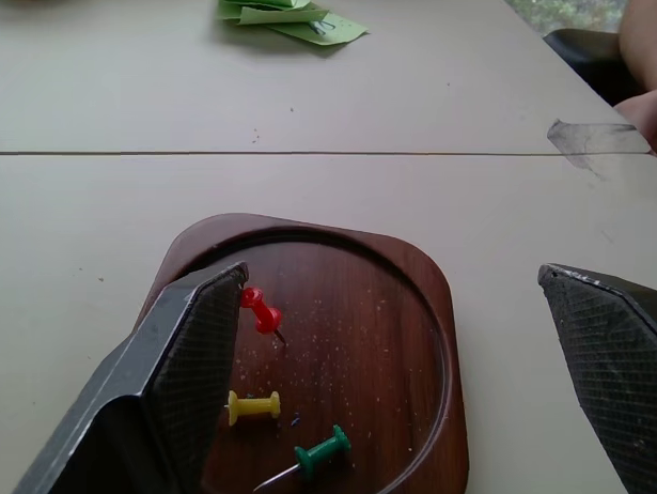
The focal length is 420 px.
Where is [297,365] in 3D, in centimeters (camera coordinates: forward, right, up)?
(13.8, -1.0, -3.9)

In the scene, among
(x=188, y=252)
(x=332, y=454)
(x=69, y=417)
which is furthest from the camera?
(x=188, y=252)

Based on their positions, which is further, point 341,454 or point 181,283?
point 341,454

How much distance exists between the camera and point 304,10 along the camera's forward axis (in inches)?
11.67

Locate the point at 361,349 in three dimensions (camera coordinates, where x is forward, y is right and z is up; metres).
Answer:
(0.144, 0.011, -0.035)

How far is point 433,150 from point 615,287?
16.8 cm

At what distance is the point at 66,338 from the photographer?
13.7cm

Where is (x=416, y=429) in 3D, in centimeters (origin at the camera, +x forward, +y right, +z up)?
(13.0, 2.7, -5.6)

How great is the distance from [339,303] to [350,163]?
0.090m

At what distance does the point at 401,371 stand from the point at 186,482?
0.088 meters

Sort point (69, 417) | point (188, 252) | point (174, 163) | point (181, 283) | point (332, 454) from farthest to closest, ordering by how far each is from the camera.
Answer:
point (174, 163)
point (188, 252)
point (332, 454)
point (181, 283)
point (69, 417)

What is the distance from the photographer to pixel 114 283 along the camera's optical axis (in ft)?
0.507

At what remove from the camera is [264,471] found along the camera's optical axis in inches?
4.62

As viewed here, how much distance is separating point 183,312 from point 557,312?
0.081 metres

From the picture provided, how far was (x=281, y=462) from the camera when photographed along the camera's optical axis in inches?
4.71

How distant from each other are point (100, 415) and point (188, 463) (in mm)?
19

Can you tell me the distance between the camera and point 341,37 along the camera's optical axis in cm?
30.7

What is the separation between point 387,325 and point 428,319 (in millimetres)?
16

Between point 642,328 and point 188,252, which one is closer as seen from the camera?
point 642,328

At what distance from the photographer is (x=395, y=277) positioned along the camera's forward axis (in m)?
0.161

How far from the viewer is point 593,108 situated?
30.8cm

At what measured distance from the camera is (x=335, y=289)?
0.156 m
